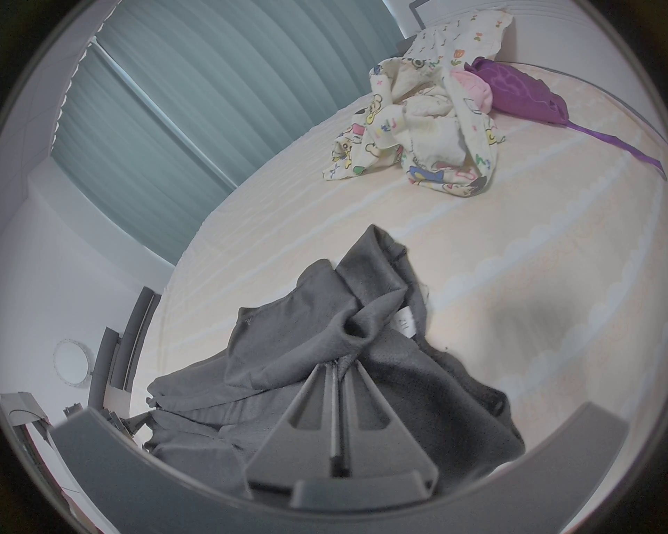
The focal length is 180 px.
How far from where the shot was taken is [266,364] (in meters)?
0.145

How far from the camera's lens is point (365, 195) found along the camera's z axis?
23.3 centimetres

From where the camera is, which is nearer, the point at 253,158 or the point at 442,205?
the point at 442,205

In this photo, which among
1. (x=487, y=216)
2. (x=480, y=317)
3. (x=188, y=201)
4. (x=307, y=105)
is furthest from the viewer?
(x=188, y=201)

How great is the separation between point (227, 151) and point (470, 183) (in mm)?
1677

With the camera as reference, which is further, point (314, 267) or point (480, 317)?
point (314, 267)

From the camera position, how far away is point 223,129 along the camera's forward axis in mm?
1047

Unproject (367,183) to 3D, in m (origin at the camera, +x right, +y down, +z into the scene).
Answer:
(0.050, -0.124, 0.248)

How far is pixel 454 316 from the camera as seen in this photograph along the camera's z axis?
0.108 meters

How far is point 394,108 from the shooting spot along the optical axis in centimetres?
14.2

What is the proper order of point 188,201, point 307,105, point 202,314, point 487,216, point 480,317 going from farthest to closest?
point 188,201 > point 307,105 > point 202,314 > point 487,216 > point 480,317

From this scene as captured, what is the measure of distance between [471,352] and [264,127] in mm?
1624

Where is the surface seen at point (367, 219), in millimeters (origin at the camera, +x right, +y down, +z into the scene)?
(40, -56, 205)

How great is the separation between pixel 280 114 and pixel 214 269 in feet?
4.266

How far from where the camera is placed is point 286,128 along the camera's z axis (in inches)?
44.73

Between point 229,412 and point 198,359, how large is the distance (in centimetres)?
16.4

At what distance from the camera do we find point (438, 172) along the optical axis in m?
0.155

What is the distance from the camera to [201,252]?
0.641 meters

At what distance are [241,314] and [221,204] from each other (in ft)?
4.249

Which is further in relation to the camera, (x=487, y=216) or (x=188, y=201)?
(x=188, y=201)

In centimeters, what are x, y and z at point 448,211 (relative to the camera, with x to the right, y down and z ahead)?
(11.1, -5.4, 15.2)

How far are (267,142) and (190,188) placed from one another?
0.865 m

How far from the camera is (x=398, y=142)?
0.176m
